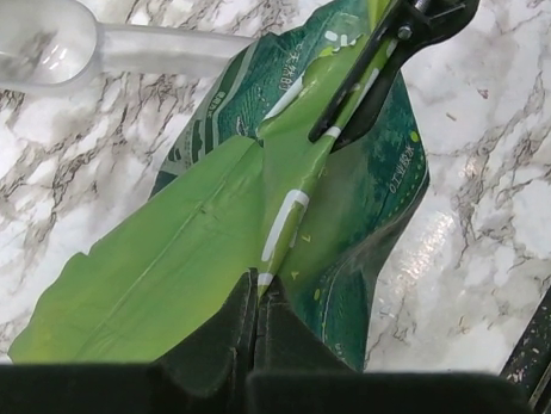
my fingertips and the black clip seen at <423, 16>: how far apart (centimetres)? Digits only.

9.5

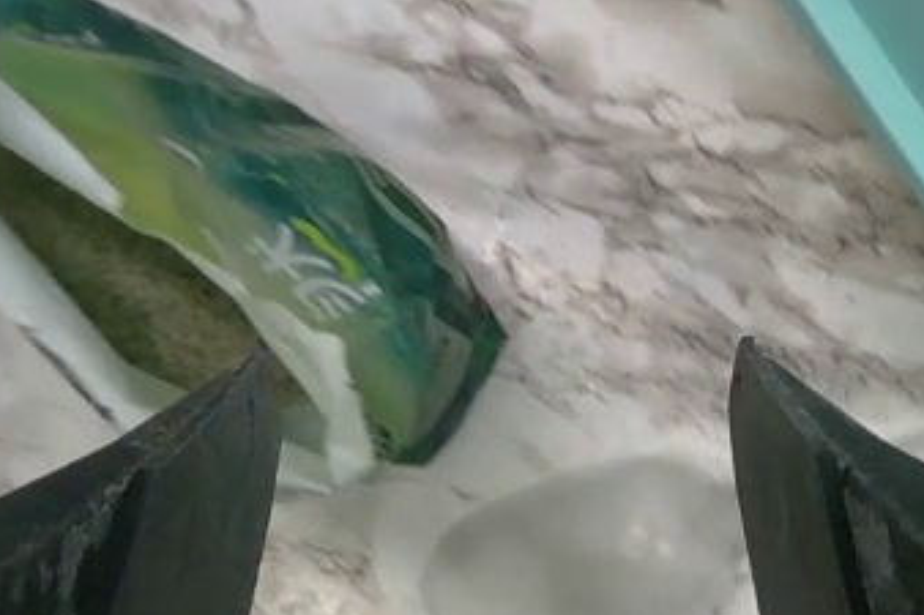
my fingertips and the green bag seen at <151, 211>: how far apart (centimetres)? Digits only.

10.3

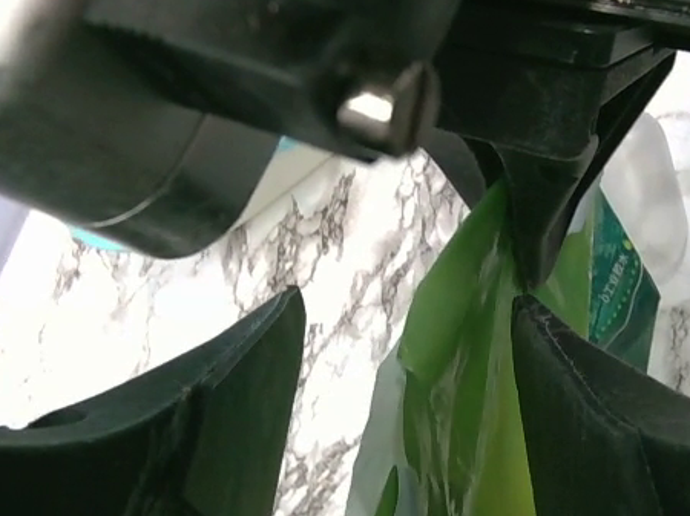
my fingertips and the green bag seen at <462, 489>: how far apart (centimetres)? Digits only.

4.6

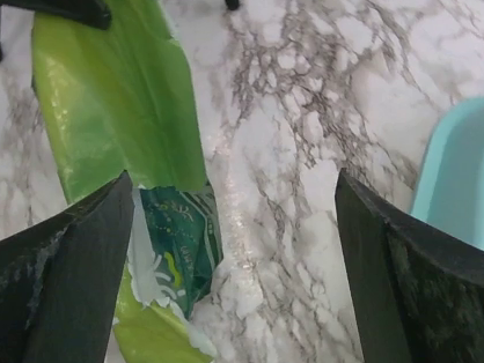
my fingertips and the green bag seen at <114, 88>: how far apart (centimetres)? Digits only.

11.7

